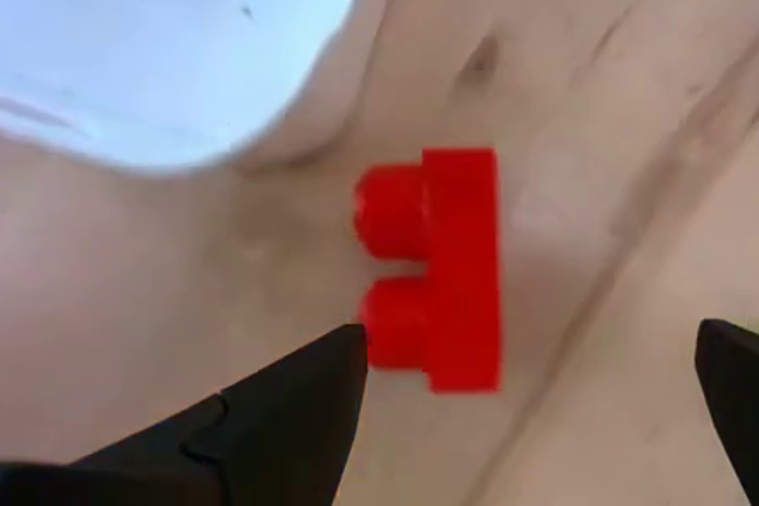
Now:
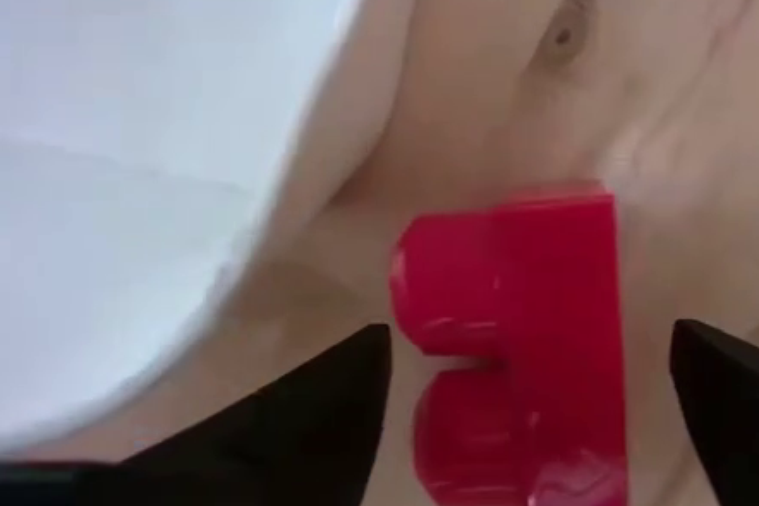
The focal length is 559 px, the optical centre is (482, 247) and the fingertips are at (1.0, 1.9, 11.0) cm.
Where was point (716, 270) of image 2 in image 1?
[575, 228]
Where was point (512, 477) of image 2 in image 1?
[425, 348]
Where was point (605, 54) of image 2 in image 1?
[505, 78]
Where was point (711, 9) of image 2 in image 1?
[573, 56]
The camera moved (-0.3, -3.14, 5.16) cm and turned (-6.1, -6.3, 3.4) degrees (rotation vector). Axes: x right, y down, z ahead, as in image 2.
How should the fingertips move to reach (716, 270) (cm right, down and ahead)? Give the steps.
Same point in image 1: (575, 228)
Lens distortion: small
Without the rotation = (575, 228) rotated by (6.1, 6.3, -3.4) degrees = (638, 159)
Disparity in y = 159 − 270 = -111 px
Pixels from centre = 159 − 247 = -88 px
Depth = (focal length × move down − pixels from centre × move ahead) ÷ disparity = (559 × (-3.14) − (-88) × 5.16) ÷ (-111) = (-1755.26 − (-454.08)) ÷ (-111) = -1301.18 ÷ (-111) = 11.7 cm
Right of the camera = (x − centre x) × depth ÷ focal length = (716 − 482) × 11.7 ÷ 559 = 4.9 cm
Down from the camera = (y − centre y) × depth ÷ focal length = (270 − 247) × 11.7 ÷ 559 = 0.5 cm
Offset = (right, down, depth) − fingertips = (4.9, 0.5, 11.7) − (1.0, 1.9, 11.0) = (3.9, -1.4, 0.7) cm
Would closing now pinch that exact spot? maybe
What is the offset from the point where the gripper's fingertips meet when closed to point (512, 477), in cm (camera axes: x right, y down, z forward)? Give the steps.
Same point in image 1: (425, 348)
Lens distortion: small
Without the rotation = (425, 348) rotated by (6.1, 6.3, -3.4) degrees = (491, 288)
Disparity in y = 288 − 477 = -189 px
Pixels from centre = 288 − 247 = 41 px
Depth = (focal length × move down − pixels from centre × move ahead) ÷ disparity = (559 × (-3.14) − 41 × 5.16) ÷ (-189) = (-1755.26 − 211.56) ÷ (-189) = -1966.82 ÷ (-189) = 10.4 cm
Right of the camera = (x − centre x) × depth ÷ focal length = (512 − 482) × 10.4 ÷ 559 = 0.6 cm
Down from the camera = (y − centre y) × depth ÷ focal length = (477 − 247) × 10.4 ÷ 559 = 4.3 cm
Offset = (right, down, depth) − fingertips = (0.6, 4.3, 10.4) − (1.0, 1.9, 11.0) = (-0.4, 2.4, -0.6) cm
Would closing now pinch that exact spot? no
